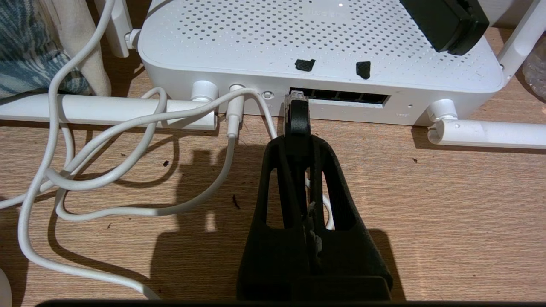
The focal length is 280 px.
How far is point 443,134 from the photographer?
14.2cm

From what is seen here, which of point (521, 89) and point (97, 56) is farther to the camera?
point (521, 89)

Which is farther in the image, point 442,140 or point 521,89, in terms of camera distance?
point 521,89

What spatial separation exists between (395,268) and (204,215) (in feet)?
0.308

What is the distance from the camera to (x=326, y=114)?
0.162 m

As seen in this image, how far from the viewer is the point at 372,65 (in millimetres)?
145

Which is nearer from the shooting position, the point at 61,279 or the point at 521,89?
the point at 61,279

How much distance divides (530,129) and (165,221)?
19.3 cm

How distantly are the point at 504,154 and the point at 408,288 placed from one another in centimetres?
10.8

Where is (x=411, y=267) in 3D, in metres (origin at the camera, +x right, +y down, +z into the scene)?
(0.065, 0.052, 0.132)

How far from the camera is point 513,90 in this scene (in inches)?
7.77

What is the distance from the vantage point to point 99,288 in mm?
115

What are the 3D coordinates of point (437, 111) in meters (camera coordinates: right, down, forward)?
(0.089, -0.026, 0.150)

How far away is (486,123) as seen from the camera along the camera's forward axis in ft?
0.474

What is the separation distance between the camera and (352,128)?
0.550 ft

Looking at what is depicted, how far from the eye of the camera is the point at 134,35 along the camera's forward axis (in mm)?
154

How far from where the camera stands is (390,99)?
0.151 m

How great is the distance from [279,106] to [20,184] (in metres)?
0.134

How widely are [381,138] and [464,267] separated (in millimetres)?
77

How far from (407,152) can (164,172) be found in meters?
0.137

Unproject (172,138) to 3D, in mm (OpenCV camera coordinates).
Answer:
(-56, -11, 155)
